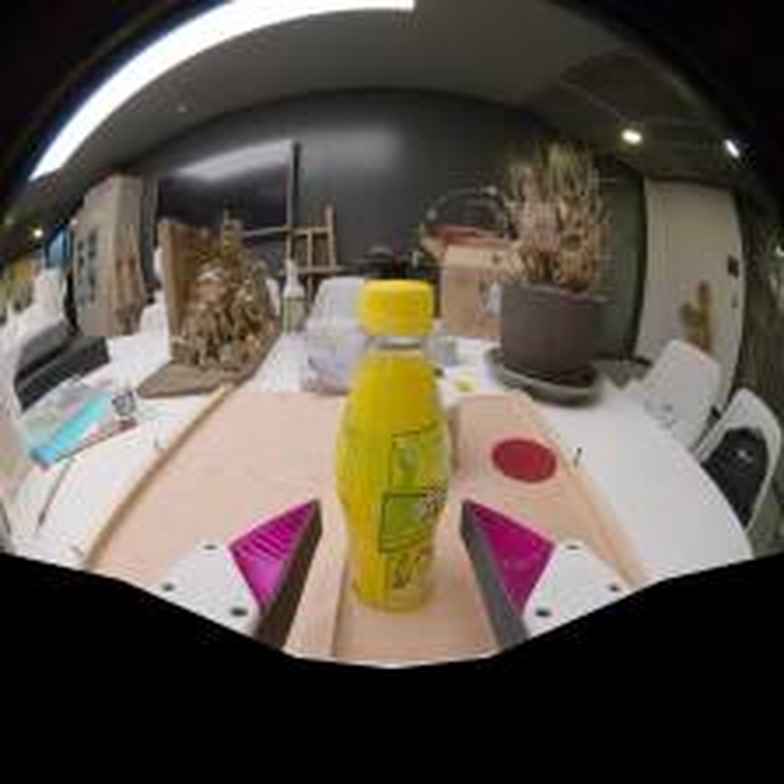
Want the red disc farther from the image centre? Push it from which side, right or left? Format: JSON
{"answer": "left"}

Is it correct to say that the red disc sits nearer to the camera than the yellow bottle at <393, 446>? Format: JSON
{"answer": "no"}

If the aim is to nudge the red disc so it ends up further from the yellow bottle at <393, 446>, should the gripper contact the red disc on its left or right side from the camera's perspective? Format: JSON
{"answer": "left"}

